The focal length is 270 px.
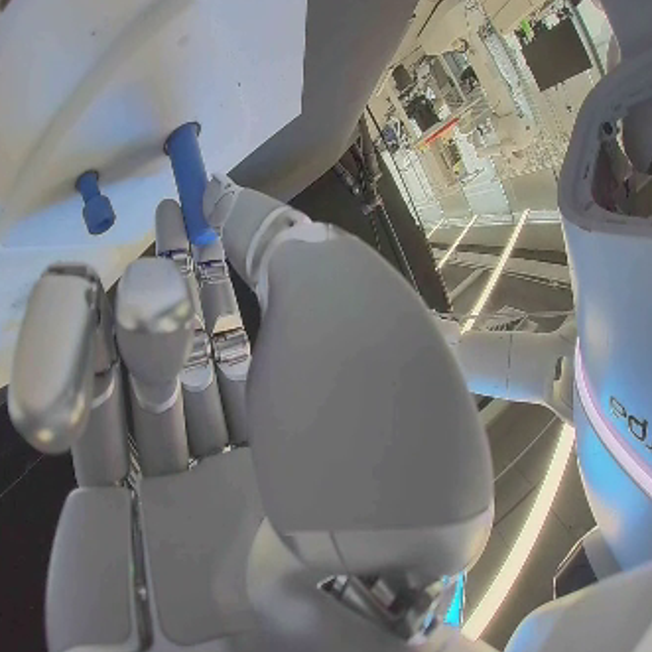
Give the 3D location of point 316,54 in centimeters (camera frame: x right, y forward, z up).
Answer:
(0.0, 13.3, 13.7)

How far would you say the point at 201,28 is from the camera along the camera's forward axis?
63 millimetres

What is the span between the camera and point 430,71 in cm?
237.5

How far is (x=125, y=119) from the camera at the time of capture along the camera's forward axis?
0.223ft

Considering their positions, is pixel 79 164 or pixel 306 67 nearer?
pixel 79 164

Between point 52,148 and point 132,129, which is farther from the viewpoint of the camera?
point 132,129

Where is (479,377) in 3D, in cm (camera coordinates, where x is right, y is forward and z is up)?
(26.8, 43.0, -7.5)

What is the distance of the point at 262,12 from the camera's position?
76 mm

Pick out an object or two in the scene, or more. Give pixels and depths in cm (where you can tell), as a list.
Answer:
- shorter peg (97, 201): 7.4 cm
- board (50, 12)
- blue peg (184, 182): 10.3 cm

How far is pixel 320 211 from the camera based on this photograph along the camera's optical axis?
646 millimetres

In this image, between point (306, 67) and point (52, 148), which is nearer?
point (52, 148)

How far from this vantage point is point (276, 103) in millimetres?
155

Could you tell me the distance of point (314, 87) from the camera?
175 mm

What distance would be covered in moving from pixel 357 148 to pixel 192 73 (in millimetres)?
633

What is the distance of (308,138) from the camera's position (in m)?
0.280

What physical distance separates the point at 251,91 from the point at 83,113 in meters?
0.096

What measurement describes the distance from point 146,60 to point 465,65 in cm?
336.0

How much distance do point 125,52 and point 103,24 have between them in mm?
13
